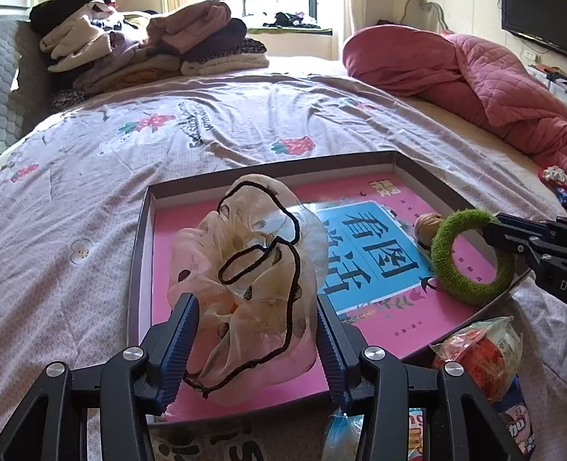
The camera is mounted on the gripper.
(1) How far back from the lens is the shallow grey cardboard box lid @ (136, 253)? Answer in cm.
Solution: 18 cm
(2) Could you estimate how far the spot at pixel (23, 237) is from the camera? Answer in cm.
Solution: 21 cm
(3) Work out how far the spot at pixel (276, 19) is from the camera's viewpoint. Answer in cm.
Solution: 235 cm
